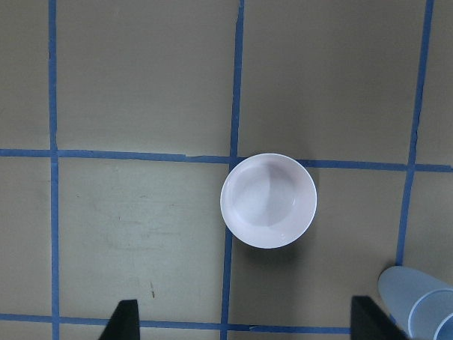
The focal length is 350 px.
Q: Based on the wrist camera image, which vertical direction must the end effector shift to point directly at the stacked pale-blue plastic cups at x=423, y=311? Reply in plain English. Should be down.
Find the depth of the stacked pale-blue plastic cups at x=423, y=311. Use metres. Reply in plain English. That's 0.378 m.
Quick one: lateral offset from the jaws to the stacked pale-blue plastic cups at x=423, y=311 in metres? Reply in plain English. Looks like 0.213 m right.
